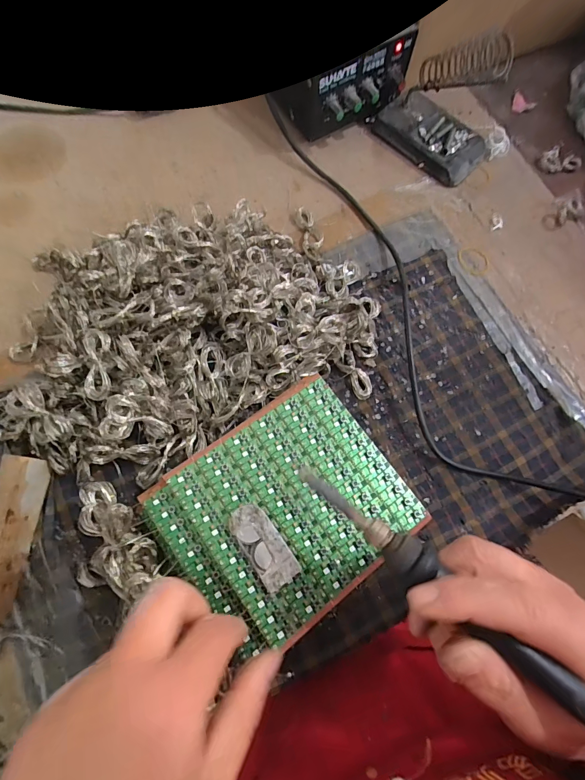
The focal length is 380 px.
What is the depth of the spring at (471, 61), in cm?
32.6
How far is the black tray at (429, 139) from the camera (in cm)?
38.0
